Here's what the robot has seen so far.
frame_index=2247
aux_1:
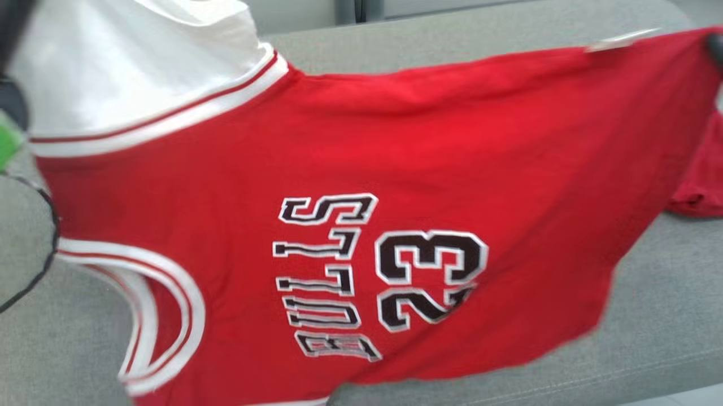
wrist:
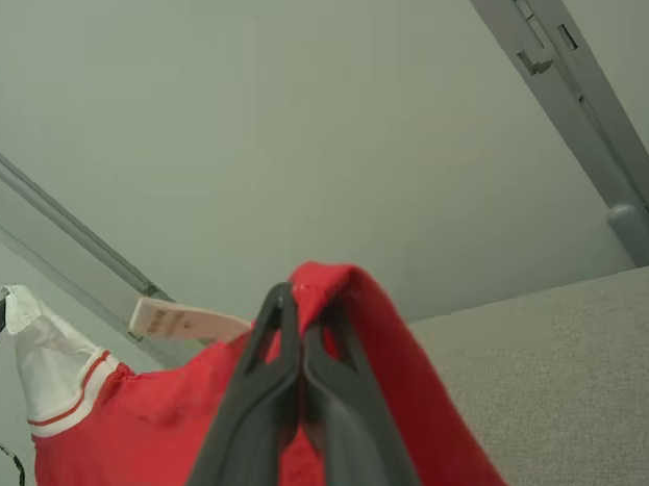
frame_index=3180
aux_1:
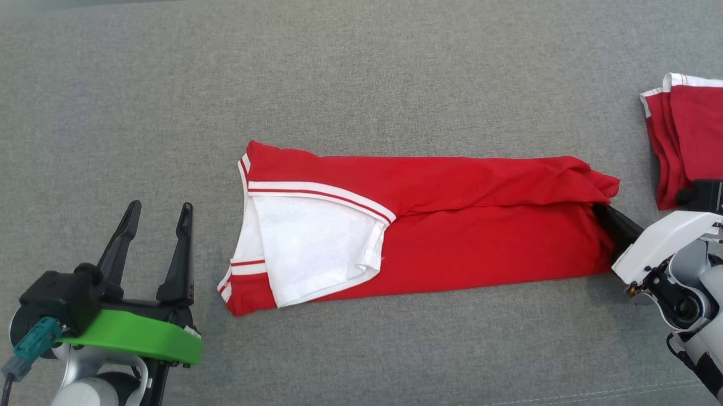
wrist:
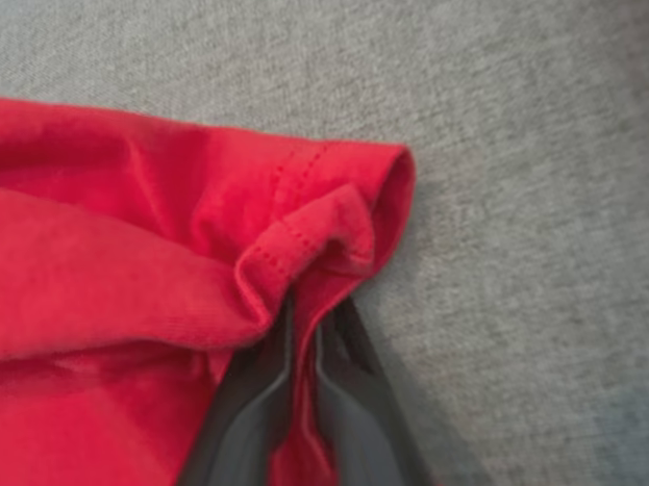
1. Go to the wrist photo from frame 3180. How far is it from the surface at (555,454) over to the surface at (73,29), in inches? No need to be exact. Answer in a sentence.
From the surface at (555,454) to the surface at (73,29) it is 7 inches.
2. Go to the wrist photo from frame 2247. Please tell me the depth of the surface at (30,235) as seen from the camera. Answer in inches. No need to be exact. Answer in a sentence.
The distance between the lens and the surface at (30,235) is 43 inches.
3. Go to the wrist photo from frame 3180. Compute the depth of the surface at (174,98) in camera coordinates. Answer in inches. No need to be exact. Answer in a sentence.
The z-distance from the camera to the surface at (174,98) is 5 inches.
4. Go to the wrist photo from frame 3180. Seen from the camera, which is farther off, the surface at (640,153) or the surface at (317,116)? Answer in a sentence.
Ranking the surface at (640,153) and the surface at (317,116) by depth, the farther comes out as the surface at (317,116).
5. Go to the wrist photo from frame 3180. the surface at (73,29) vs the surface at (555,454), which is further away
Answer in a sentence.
Comparing the surface at (555,454) and the surface at (73,29), the more distant object is the surface at (73,29).
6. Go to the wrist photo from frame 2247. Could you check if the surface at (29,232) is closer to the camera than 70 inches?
yes
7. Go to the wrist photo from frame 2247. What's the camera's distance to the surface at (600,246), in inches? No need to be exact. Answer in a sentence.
The surface at (600,246) has a depth from the camera of 27 inches.
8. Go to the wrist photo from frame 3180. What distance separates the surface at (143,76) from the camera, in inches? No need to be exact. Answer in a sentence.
The surface at (143,76) lies at roughly 5 inches from the camera.
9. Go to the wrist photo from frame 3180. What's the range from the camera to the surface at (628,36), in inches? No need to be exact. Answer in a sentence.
The range from the camera to the surface at (628,36) is 3 inches.
